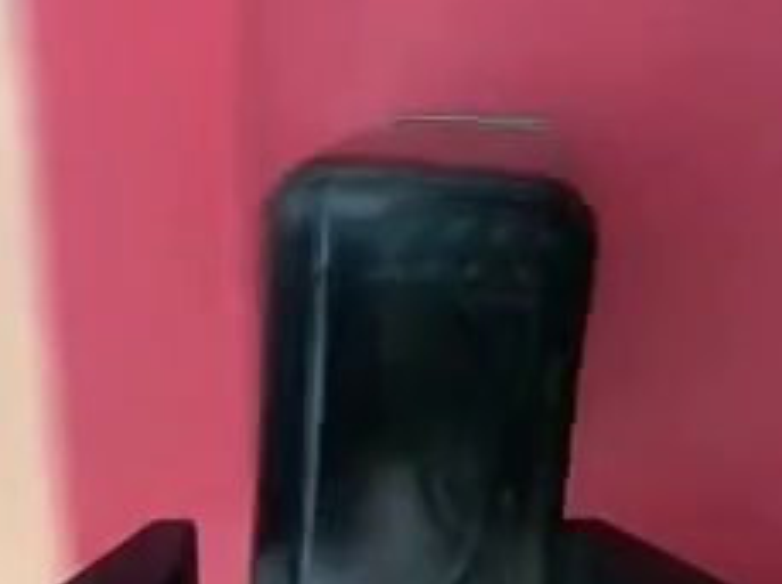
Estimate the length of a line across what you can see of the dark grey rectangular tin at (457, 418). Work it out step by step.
True span ~ 2.9 cm
Edge pixels: (260, 412), (571, 423)
Span in the image = sqrt((571 - 260)**2 + (423 - 412)**2) = 311 px
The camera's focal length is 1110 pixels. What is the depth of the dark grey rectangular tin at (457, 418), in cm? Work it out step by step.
Depth = focal length * true span / span in the image = 1110 * 2.9 / 311 = 10.4 cm
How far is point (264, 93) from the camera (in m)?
0.176
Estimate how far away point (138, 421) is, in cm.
19.7
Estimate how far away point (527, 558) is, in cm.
10.4
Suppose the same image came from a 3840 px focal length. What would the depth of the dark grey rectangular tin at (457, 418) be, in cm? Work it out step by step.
Depth = focal length * true span / span in the image = 3840 * 2.9 / 311 = 35.8 cm
